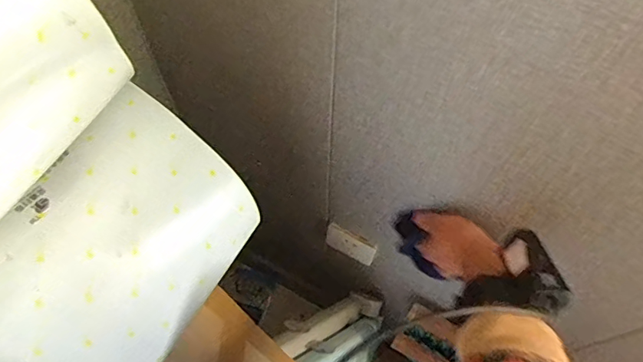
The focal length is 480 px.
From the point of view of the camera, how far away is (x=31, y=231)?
0.191 m

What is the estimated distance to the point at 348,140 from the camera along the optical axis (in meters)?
0.546

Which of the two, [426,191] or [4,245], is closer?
[4,245]

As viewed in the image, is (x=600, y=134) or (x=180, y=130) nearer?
(x=180, y=130)

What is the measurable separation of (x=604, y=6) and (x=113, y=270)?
295 mm

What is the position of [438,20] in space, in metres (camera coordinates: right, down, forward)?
(0.084, -0.115, 0.345)

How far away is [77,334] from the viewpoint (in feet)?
0.639

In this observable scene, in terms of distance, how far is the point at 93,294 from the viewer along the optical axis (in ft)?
0.650

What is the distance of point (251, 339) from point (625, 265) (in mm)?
365

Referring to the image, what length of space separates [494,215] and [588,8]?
264mm

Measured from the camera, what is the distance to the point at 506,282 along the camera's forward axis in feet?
1.361

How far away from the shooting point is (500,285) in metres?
0.416

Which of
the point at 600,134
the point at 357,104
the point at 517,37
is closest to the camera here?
the point at 517,37

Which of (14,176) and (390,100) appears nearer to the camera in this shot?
(14,176)

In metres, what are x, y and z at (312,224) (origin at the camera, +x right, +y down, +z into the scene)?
(-0.015, 0.074, 0.817)

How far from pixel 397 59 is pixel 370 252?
0.450 meters

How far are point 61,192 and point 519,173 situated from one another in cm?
37.0

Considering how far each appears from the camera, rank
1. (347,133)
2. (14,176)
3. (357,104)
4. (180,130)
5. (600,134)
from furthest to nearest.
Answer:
(347,133) > (357,104) > (600,134) > (180,130) > (14,176)

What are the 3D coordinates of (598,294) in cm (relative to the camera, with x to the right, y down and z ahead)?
(30.4, 12.4, 52.8)

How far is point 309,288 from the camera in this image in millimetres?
1166

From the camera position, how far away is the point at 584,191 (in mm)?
411

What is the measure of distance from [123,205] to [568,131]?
31.9cm

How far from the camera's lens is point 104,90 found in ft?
0.659
